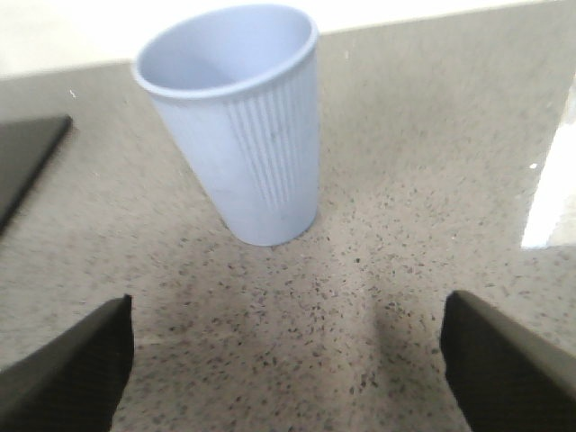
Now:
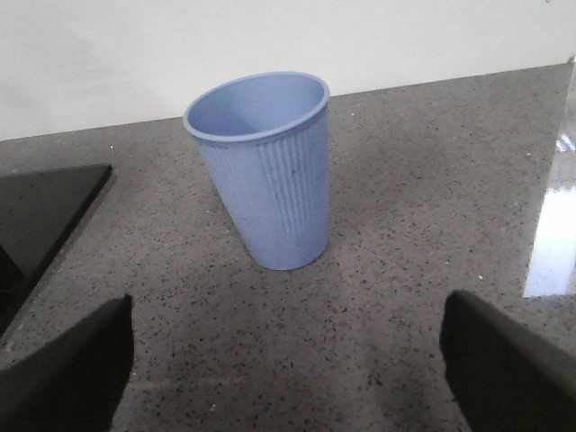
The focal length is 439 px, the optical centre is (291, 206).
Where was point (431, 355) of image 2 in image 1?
[434, 351]
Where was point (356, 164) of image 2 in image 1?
[350, 116]
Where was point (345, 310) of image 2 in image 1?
[335, 294]
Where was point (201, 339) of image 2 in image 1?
[171, 329]
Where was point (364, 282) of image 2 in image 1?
[357, 261]
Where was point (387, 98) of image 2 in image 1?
[386, 36]
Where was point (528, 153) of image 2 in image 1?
[548, 104]
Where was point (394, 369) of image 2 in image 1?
[392, 368]
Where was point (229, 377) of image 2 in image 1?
[203, 375]
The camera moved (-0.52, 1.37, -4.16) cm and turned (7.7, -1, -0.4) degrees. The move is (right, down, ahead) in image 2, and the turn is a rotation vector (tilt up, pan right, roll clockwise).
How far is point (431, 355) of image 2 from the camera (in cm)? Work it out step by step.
Same point in image 1: (434, 351)
Lens distortion: small
With the camera's turn undone = (434, 351) rotated by (-7.7, 1, 0.4) degrees = (450, 422)
Shift in y = 422 - 355 = 67 px
Pixels from centre = 422 - 206 = 216 px
Depth = (focal length * move down - pixels from centre * move ahead) / shift = (439 * 1.37 - 216 * (-4.16)) / 67 = (601.43 - (-898.56)) / 67 = 1499.99 / 67 = 22.4 cm
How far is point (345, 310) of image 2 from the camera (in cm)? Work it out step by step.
Same point in image 1: (335, 294)
Lens distortion: small
With the camera's turn undone = (335, 294) rotated by (-7.7, 1, 0.4) degrees = (344, 358)
Shift in y = 358 - 310 = 48 px
Pixels from centre = 358 - 206 = 152 px
Depth = (focal length * move down - pixels from centre * move ahead) / shift = (439 * 1.37 - 152 * (-4.16)) / 48 = (601.43 - (-632.32)) / 48 = 1233.75 / 48 = 25.7 cm
